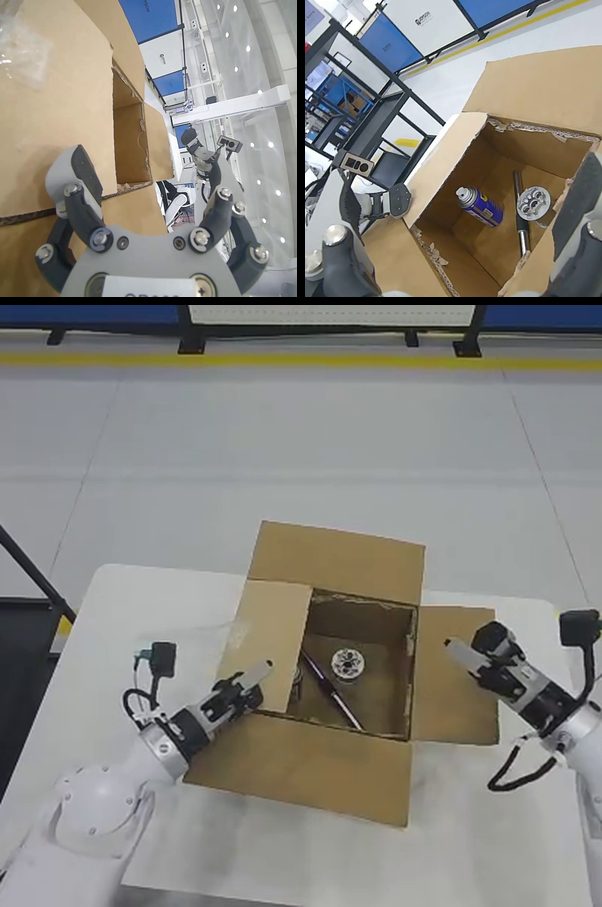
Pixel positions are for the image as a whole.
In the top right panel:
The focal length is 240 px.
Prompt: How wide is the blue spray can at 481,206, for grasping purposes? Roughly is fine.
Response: Approximately 0.04 metres.

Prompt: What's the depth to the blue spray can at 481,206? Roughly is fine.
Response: Approximately 0.42 metres.

